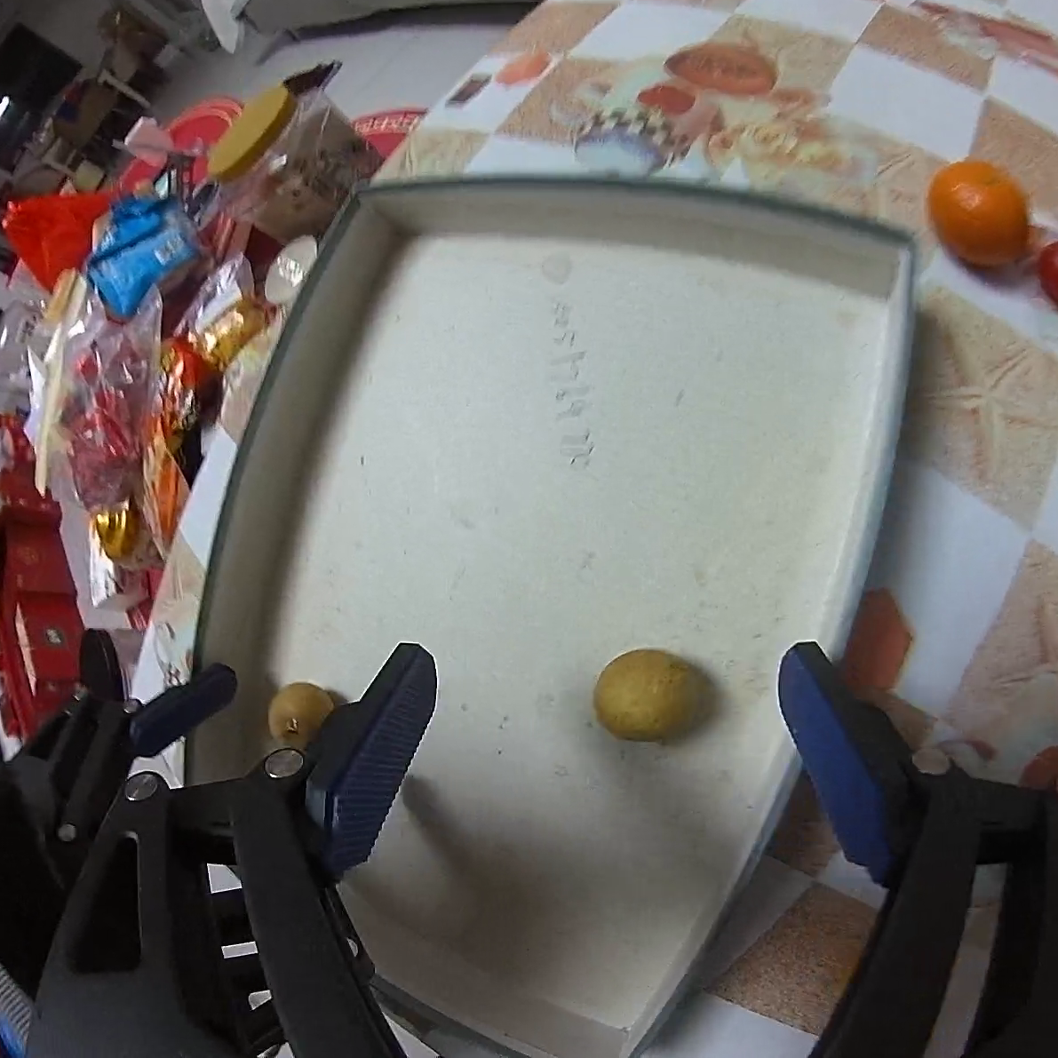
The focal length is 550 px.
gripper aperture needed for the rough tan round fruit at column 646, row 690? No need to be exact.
3 centimeters
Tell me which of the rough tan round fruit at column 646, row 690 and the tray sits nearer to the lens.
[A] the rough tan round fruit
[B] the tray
[A] the rough tan round fruit
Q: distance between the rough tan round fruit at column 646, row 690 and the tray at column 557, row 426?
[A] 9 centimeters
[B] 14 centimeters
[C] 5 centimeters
[A] 9 centimeters
